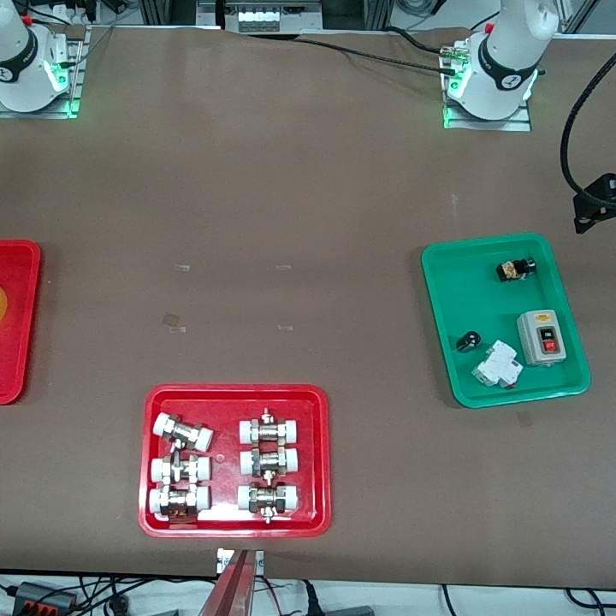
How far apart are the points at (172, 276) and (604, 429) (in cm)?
87.5
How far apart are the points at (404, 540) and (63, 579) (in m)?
0.596
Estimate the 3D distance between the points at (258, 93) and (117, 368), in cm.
69.3
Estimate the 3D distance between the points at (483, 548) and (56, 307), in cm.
91.2
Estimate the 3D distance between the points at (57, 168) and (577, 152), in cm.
114.5
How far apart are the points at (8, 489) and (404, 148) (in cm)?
105.8
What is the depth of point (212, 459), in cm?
102.3
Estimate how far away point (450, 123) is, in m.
1.261
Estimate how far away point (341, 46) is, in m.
1.314
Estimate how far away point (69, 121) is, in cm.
126.5
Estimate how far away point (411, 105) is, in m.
1.272
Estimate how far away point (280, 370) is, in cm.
108.0
